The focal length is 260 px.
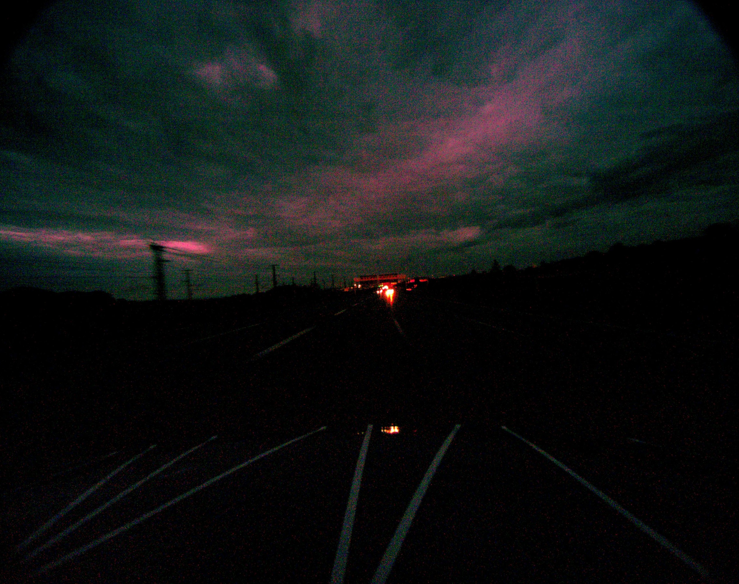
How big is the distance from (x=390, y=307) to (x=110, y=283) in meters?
42.2

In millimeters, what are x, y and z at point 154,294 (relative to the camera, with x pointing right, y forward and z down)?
(-33030, 39656, -48)

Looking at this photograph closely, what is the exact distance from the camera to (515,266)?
237 feet

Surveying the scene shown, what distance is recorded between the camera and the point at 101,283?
37.1 metres

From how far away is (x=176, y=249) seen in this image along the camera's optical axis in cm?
4199

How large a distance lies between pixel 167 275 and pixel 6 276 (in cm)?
1515

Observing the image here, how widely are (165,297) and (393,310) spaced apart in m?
39.0

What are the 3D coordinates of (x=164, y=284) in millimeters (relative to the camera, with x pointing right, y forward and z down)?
(-32483, 40909, -1680)

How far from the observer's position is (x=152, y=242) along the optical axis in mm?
39812

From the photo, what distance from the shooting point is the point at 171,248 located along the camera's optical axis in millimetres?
41298

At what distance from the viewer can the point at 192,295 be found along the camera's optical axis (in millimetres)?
77757

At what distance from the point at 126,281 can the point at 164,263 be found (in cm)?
626

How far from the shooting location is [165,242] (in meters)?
40.9

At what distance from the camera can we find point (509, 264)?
73.3 m

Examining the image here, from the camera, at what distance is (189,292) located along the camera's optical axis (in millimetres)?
77125

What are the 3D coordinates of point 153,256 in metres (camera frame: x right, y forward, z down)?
(-33.44, 39.92, -5.93)
